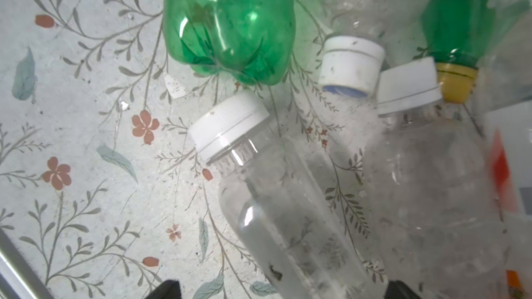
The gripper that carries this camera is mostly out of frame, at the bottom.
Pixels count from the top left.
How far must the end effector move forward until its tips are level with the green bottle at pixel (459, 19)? approx. 8.4 cm
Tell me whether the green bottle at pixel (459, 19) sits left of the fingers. no
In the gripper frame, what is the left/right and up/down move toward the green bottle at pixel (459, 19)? 9.7 cm to the right and 9.3 cm up
